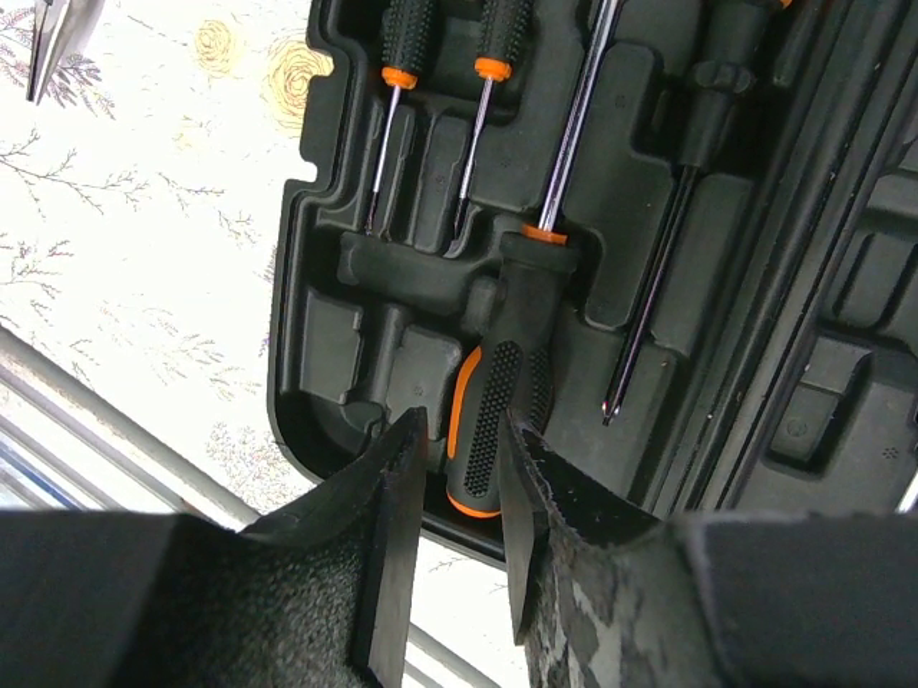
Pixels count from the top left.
hey, is the gripper to the right of the orange-and-black precision screwdriver near (406, 29) right now?
a. Yes b. No
a.
Relative to the case near (772, 400), is the gripper positioned on the left or the right in this image?
a. left b. right
a.
On screen, must the case near (772, 400) move down or up to reach the orange-and-black precision screwdriver near (406, 29)?
a. down b. up
b.
